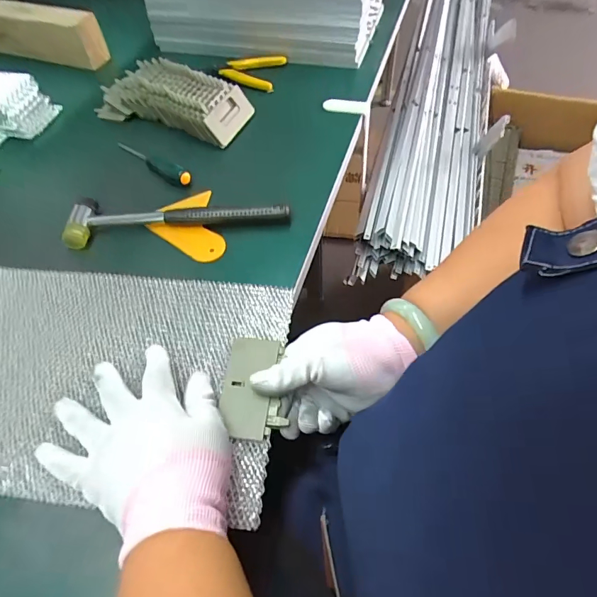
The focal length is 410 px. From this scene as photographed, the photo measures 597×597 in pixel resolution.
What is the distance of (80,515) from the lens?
0.943 ft

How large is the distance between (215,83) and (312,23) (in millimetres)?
170

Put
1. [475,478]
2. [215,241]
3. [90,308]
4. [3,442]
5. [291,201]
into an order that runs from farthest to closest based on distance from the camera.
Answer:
1. [291,201]
2. [215,241]
3. [90,308]
4. [3,442]
5. [475,478]

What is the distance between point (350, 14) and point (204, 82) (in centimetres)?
21.9

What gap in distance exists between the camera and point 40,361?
0.359 meters

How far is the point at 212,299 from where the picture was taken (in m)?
0.386

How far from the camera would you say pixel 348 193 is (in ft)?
4.404

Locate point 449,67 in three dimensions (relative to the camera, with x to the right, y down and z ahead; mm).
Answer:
(300, -459, 806)

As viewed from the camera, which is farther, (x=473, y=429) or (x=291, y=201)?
(x=291, y=201)

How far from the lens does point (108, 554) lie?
0.885 feet

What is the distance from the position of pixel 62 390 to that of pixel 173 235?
184 mm

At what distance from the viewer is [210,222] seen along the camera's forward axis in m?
0.435

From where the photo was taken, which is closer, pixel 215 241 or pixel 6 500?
pixel 6 500

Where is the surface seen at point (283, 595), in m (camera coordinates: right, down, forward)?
(-0.012, 0.227, 0.309)

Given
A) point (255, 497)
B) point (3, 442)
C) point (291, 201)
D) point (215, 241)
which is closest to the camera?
point (255, 497)

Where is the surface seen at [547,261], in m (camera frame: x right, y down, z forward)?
(0.108, -0.016, 0.177)

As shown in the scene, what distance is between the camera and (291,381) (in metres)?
0.312

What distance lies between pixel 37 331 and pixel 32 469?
0.126 metres

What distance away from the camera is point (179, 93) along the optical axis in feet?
1.719

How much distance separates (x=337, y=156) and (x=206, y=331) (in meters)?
0.345

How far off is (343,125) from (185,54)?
34.0 cm

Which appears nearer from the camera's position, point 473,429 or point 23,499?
point 473,429

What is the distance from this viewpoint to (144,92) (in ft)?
1.741
